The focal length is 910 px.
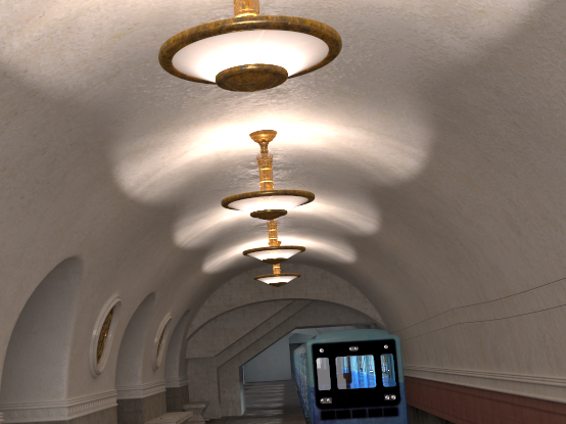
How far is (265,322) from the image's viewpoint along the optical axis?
25.5 meters

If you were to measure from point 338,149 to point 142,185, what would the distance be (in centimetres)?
228

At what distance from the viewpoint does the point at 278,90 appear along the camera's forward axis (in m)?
8.32

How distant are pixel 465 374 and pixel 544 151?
793 centimetres

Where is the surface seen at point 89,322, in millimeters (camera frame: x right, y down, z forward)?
(-2605, 1487, 12030)

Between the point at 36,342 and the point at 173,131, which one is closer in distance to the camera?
the point at 173,131

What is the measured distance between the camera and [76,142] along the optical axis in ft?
24.6

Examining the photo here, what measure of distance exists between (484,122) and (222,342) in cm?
1793

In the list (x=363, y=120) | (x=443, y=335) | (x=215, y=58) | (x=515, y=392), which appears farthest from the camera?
(x=443, y=335)

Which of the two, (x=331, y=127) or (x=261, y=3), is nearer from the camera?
(x=261, y=3)

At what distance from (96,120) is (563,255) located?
14.2 feet

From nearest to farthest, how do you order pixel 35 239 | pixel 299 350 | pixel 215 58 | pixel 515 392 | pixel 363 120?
pixel 215 58
pixel 35 239
pixel 363 120
pixel 515 392
pixel 299 350

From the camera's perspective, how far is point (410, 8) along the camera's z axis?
240 inches

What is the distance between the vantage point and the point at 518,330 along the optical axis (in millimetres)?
10935

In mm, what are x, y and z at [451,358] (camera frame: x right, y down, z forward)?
(2830, 2477, 15712)

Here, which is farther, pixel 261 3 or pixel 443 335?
pixel 443 335

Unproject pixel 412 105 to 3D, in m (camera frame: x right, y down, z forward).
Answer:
(1.13, -0.93, 8.09)

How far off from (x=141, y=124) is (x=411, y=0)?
3086 millimetres

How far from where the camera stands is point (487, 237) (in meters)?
10.3

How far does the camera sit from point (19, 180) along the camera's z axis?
7145 mm

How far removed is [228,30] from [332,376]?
17115 mm

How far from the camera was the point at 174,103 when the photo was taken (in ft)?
26.3

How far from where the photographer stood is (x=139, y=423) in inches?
671
